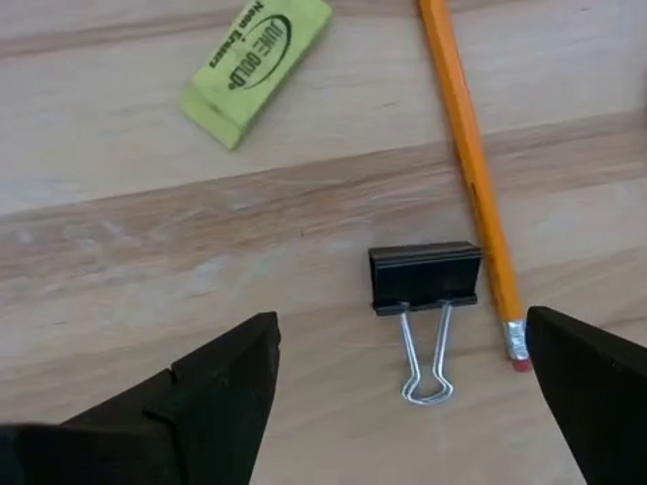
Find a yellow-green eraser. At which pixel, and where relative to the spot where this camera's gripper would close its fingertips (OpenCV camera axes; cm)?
(256, 70), offset (-3.8, -6.8, 1.5)

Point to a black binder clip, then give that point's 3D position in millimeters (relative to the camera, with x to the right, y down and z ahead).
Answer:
(425, 282), at (30, 12, 126)

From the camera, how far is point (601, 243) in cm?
13.7

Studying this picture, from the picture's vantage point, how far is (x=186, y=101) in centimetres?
12.5

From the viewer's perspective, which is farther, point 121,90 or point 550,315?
point 121,90

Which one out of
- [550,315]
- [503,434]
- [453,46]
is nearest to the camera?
[550,315]

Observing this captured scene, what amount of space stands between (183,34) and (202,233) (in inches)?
2.19

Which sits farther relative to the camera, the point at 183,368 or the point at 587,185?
the point at 587,185

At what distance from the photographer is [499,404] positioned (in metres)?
0.144

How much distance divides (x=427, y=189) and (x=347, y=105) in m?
0.035

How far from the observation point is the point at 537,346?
9.8cm

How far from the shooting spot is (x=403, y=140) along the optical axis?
0.424ft

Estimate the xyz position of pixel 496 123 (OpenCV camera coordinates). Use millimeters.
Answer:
(53, -37, 130)

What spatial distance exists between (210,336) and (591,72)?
0.470 ft

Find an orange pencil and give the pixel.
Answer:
(472, 162)

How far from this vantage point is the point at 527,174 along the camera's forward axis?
0.435ft

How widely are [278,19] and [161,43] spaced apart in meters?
0.033

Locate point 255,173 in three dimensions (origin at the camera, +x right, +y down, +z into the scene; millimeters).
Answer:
(-20, -20, 130)

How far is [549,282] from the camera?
138mm

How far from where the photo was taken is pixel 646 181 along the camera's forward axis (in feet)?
0.439
